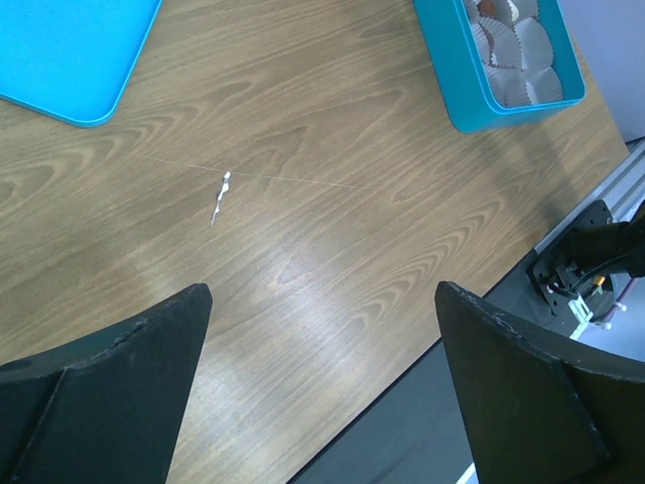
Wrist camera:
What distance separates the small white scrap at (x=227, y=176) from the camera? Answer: 33.8 cm.
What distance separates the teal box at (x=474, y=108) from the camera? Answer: 43.4 cm.
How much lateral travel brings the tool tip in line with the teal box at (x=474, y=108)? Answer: Right by 16.7 cm.
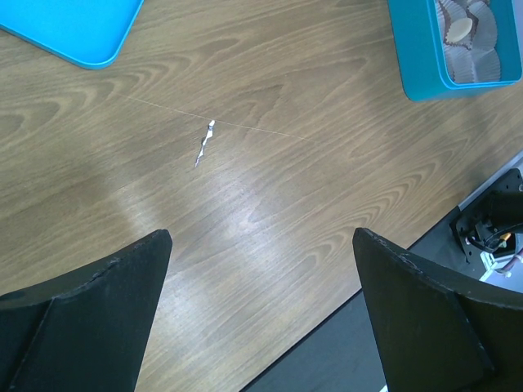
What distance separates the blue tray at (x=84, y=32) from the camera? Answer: 25.5 cm.
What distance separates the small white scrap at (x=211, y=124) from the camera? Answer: 29.9 cm.
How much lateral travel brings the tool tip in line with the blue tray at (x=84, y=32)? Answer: Left by 14.2 cm.
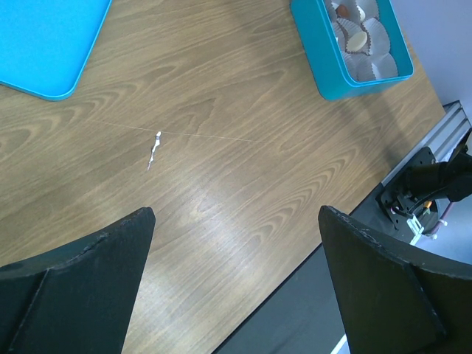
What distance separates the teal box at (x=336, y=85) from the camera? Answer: 43.4 cm.
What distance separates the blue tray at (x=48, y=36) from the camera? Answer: 29.6 cm.
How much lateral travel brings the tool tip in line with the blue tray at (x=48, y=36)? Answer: Left by 19.5 cm.
